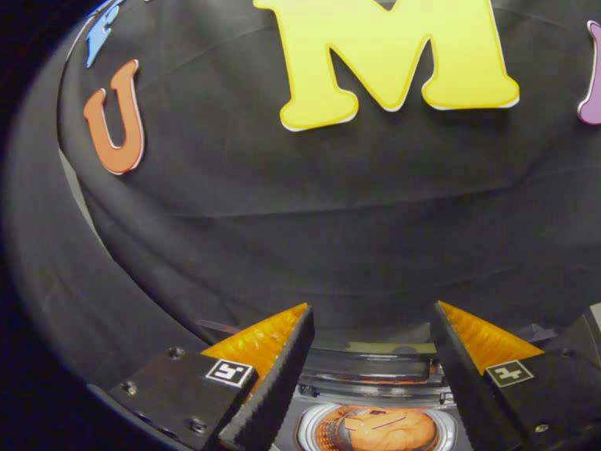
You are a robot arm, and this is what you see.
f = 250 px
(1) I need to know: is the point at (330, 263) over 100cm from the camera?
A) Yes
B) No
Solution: B) No
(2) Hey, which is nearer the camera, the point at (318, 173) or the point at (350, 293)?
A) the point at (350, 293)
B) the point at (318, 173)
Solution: B) the point at (318, 173)
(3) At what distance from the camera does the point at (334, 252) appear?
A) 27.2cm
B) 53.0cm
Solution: B) 53.0cm
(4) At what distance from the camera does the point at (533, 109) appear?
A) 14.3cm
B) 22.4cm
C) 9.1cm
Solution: B) 22.4cm
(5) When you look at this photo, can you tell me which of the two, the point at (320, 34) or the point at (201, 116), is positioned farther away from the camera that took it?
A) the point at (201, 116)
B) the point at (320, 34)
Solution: A) the point at (201, 116)
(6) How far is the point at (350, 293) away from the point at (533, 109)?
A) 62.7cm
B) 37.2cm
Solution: A) 62.7cm
